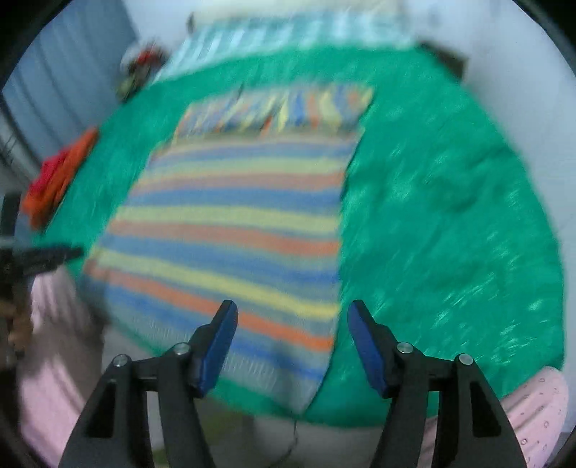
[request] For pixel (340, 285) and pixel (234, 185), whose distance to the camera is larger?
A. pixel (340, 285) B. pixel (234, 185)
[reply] B. pixel (234, 185)
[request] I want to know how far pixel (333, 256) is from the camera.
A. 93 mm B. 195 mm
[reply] B. 195 mm
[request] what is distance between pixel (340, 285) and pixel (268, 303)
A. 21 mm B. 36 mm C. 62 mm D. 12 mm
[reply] C. 62 mm
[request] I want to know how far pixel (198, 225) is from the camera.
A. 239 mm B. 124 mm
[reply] A. 239 mm
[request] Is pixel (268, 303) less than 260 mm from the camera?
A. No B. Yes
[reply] B. Yes
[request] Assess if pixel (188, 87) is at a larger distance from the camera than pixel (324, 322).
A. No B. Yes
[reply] B. Yes
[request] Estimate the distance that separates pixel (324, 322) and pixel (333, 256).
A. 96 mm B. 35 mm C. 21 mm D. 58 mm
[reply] D. 58 mm
